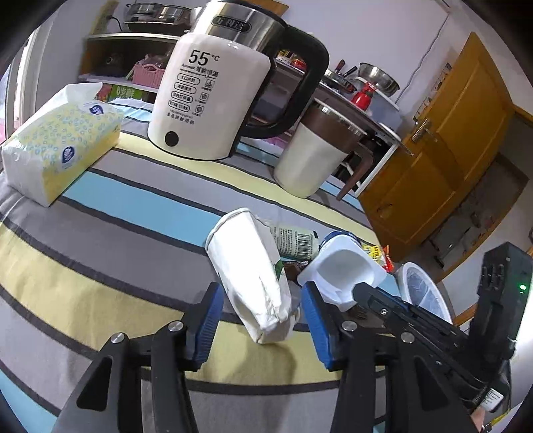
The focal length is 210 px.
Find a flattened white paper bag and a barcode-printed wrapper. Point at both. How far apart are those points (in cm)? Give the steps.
Flattened white paper bag: at (253, 273), depth ≈ 12.5 cm
Barcode-printed wrapper: at (295, 241), depth ≈ 18.1 cm
Difference across the image ≈ 3.8 cm
Depth difference = 18.1 − 12.5 = 5.6 cm
Distance = √(difference across the image² + depth difference²) = √(3.8² + 5.6²) = 6.8 cm
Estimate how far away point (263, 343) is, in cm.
12.8
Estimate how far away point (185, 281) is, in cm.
13.8
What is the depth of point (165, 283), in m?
0.129
